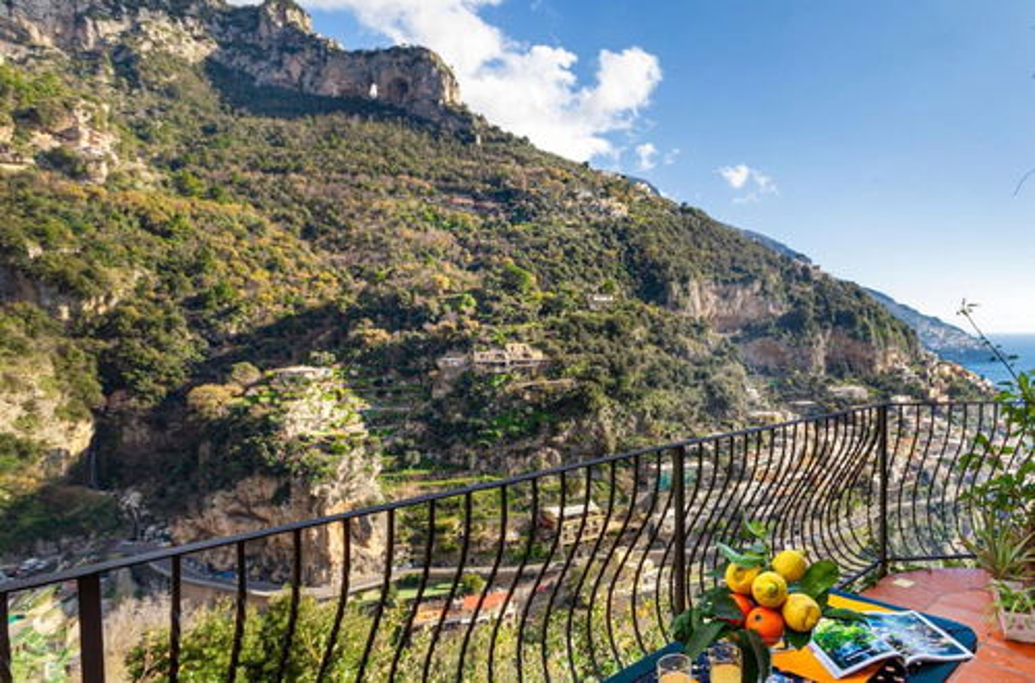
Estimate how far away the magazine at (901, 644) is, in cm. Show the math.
Endpoints: (815, 656), (955, 638)
True size ≈ 31.2 cm
Size in pixels = √((955 - 815)² + (656 - 638)²) = 141 px
Focal length ≈ 480 px
Depth = focal length × true size / size in pixels = 480 × 31.2 / 141 = 106.2 cm
